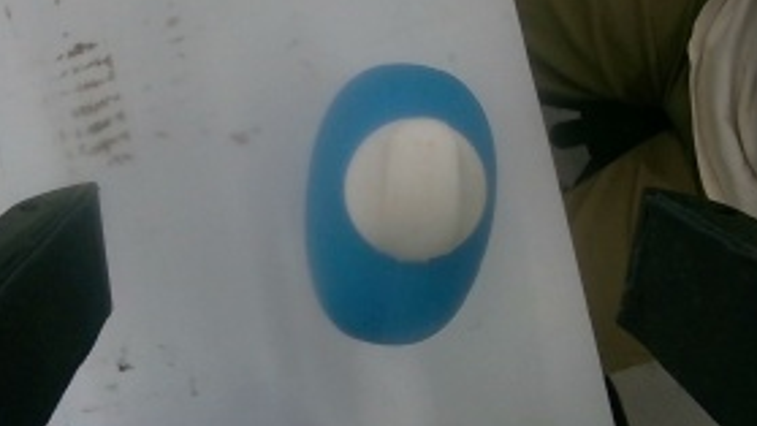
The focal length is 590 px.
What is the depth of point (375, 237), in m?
0.137
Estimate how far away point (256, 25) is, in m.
0.328
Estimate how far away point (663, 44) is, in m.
0.445
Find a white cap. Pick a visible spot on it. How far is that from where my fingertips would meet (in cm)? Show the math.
Where the fingertips would meet: pixel (355, 207), depth ≈ 11.4 cm
White cap: pixel (416, 185), depth ≈ 12.9 cm
Ahead = object depth − fingertip depth = 12.9 − 11.4 = 1.5 cm
Right of the fingertips ≈ 1.5 cm
Down from the fingertips ≈ -0.4 cm
Distance = √(ahead² + right² + down²) = √(1.5² + 1.5² + (-0.4)²) = 2.2 cm
